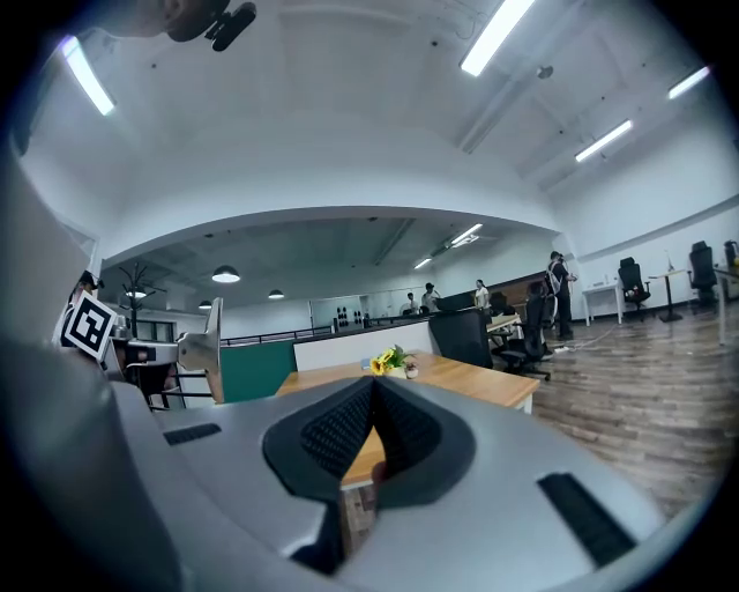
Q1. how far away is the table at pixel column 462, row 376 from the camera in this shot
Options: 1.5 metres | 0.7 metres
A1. 0.7 metres

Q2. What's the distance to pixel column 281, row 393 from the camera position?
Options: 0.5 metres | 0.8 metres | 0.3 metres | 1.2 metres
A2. 0.8 metres

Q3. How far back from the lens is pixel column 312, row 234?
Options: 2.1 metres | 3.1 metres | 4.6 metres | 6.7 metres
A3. 4.6 metres

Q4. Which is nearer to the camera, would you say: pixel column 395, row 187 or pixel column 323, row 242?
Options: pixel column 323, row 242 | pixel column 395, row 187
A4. pixel column 395, row 187

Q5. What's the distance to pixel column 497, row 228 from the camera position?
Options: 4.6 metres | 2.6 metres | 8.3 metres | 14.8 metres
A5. 4.6 metres

